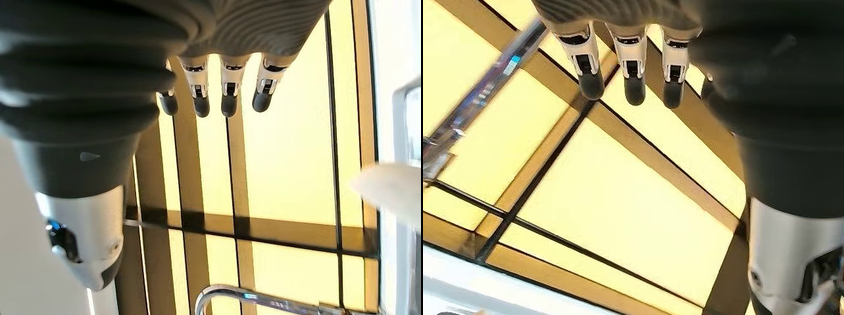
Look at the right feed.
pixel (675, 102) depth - 0.20 m
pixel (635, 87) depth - 0.19 m
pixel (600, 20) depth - 0.08 m
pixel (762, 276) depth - 0.08 m
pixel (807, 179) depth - 0.06 m
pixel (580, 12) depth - 0.08 m
